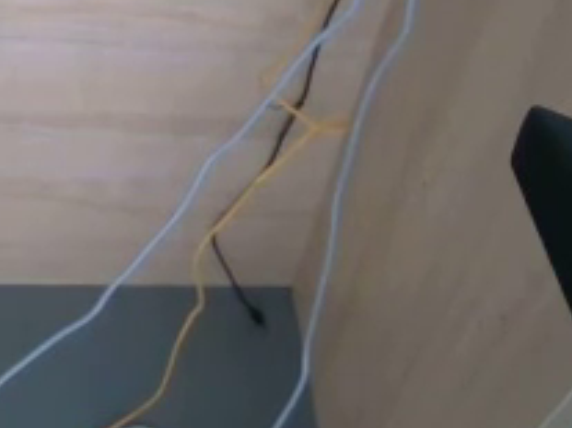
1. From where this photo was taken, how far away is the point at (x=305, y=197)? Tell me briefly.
In camera coordinates, the point at (x=305, y=197) has a depth of 115.7 centimeters.
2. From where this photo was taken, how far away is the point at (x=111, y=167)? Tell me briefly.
In camera coordinates, the point at (x=111, y=167) has a depth of 107.0 centimeters.
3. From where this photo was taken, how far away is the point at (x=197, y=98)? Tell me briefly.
In camera coordinates, the point at (x=197, y=98) has a depth of 101.4 centimeters.
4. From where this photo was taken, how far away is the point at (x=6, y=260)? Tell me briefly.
In camera coordinates, the point at (x=6, y=260) has a depth of 116.0 centimeters.
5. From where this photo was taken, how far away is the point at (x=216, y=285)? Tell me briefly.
In camera coordinates, the point at (x=216, y=285) has a depth of 125.9 centimeters.
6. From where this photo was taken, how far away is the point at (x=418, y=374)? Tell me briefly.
In camera coordinates, the point at (x=418, y=374) has a depth of 90.7 centimeters.
